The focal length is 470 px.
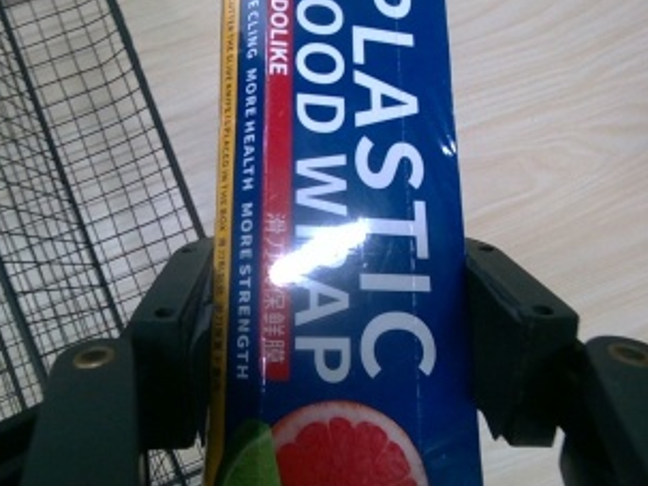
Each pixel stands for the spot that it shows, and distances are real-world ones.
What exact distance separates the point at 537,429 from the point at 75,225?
0.303m

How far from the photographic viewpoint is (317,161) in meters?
0.087

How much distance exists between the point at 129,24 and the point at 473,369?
1.084 feet

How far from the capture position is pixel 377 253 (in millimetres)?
85

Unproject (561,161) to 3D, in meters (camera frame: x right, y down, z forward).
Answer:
(0.177, -0.061, 0.361)

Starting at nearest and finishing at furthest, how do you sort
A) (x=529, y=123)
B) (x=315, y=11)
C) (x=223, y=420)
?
(x=223, y=420)
(x=315, y=11)
(x=529, y=123)

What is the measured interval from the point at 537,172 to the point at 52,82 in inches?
13.94

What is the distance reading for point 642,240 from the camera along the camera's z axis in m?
0.368

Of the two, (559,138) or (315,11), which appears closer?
(315,11)

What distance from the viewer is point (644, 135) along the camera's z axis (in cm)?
37.5

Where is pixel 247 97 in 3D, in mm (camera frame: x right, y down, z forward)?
(-15, -28, 89)

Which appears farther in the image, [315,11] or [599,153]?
[599,153]

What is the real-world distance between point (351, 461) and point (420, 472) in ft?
0.040

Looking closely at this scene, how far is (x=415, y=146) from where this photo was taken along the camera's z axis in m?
0.093

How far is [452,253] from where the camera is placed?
0.090 m

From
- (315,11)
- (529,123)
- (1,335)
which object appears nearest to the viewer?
(315,11)

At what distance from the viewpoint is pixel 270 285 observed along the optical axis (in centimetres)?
7.9

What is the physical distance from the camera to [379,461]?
0.076m

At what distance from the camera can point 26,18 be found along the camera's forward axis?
0.304 metres

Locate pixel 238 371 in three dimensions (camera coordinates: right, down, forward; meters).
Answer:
(-0.014, 0.021, 0.076)

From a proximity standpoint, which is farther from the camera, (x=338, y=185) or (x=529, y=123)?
(x=529, y=123)

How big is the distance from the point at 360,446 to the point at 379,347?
16 millimetres
